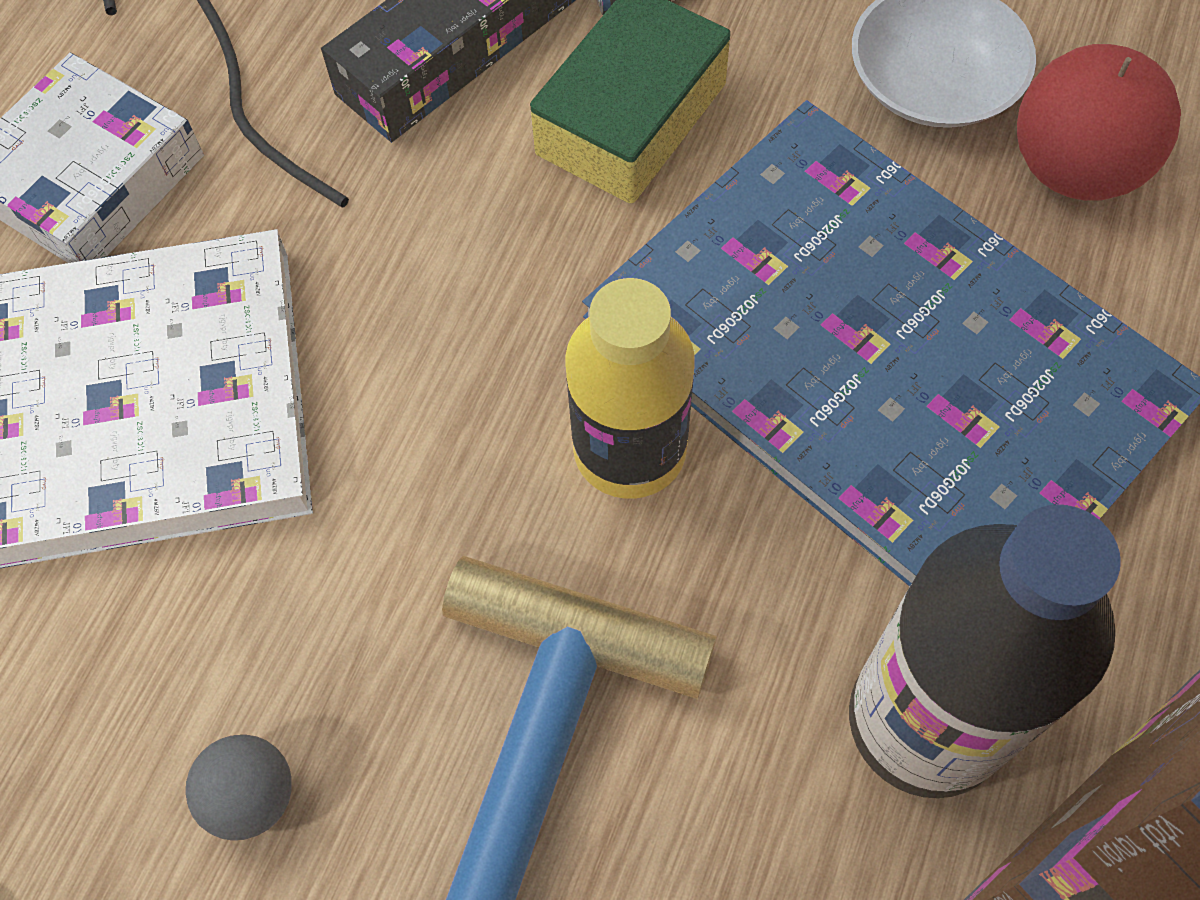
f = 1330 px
The bottle near (630, 390) lies at roughly 505 mm from the camera.
Measured point to point, the ball near (238, 787) and the bottle near (630, 390) are 209 mm apart.
The distance between the lens and the ball near (238, 787) is 496 mm.
The range from the camera to the book near (900, 349) is 598 mm.
The z-distance from the camera to the hammer near (552, 700) is 522 mm.
As far as I can tell, point (1046, 814) is 524 mm from the camera.
